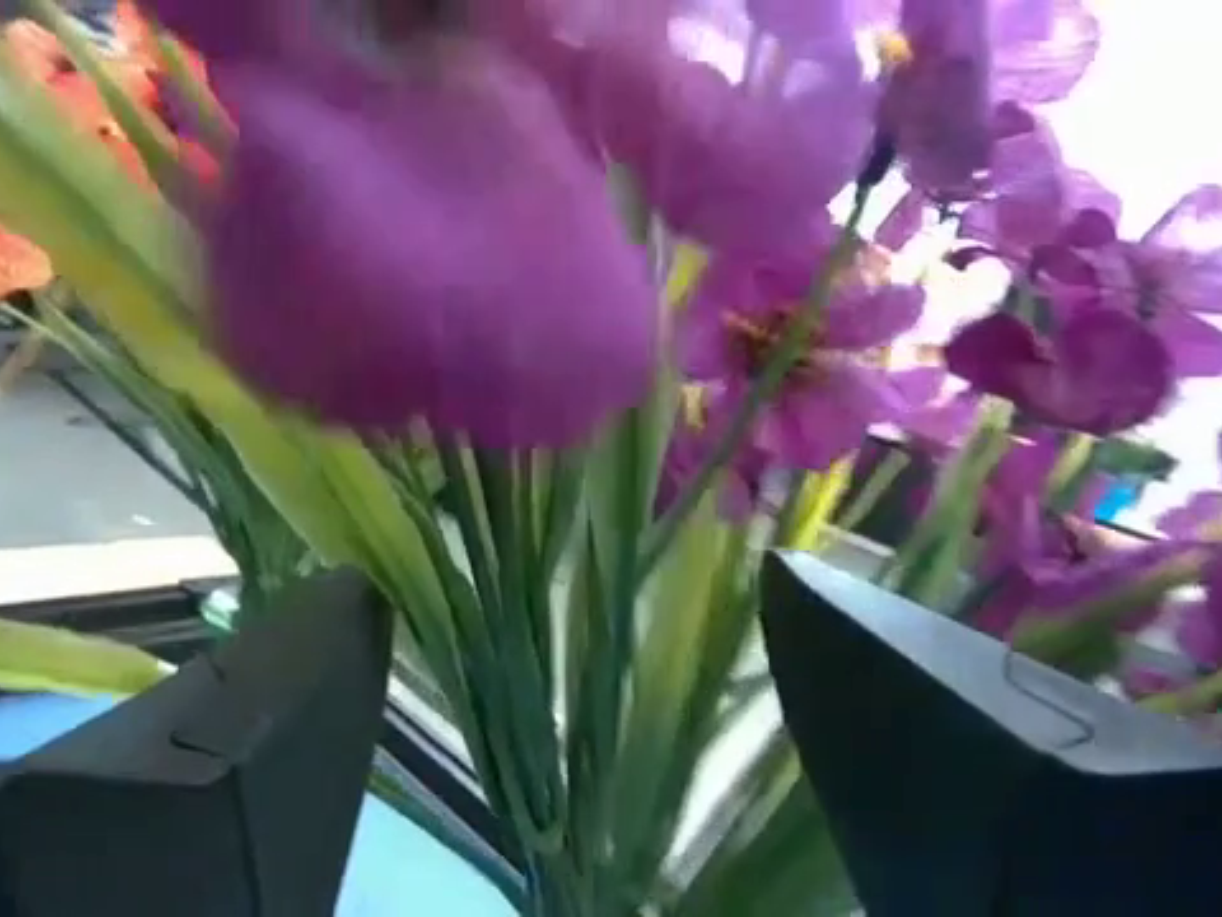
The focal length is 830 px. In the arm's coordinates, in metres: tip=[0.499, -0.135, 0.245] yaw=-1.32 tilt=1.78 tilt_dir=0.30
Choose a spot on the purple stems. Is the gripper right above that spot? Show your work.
Purple stems: pixel (576, 635)
Where the gripper would land: (600, 592)
Error right in the picture ~ -0.002 m
Error up in the picture ~ -0.003 m
Picture right, in the arm's axes = (cos(yaw), sin(yaw)) = (cos(-1.32), sin(-1.32)) = (0.248, -0.969)
Picture up, in the arm's axes = (-sin(yaw), cos(yaw)) = (0.969, 0.248)
Move = error right * picture right + error up * picture up = -0.002 * (0.248, -0.969) + (-0.003) * (0.969, 0.248) = (-0.003, 0.001) m
Target = tip + move = (0.499, -0.135) + (-0.003, 0.001) = (0.496, -0.134) m
Length of the move = sqrt((-0.003)**2 + 0.001**2) = 0.003 m
Lined up (within 0.02 m)? 0.003 < 0.02, so yes
